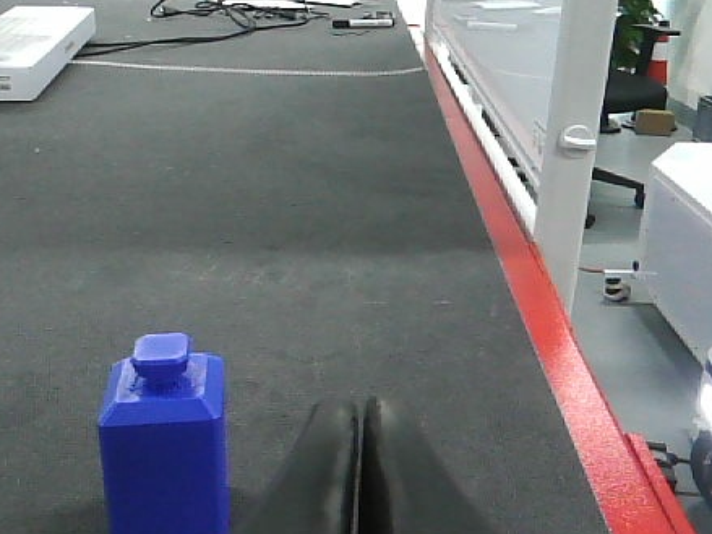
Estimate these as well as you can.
### What's the distance between the spot at [127, 96] and the spot at [385, 452]? I need it in mm.
1089 mm

### How far does the spot at [265, 408] lie from the point of view of this shot? I need it in mm.
434 mm

### Give me the direct distance from the spot at [435, 369] to the spot at [605, 52]. I need it in mm.
281 mm

### how much deeper in the frame is the spot at [360, 385] than the spot at [399, 492]
I need it in mm.
367 mm

### The spot at [265, 408] from the spot at [360, 385], distance? I need it in mm.
57 mm

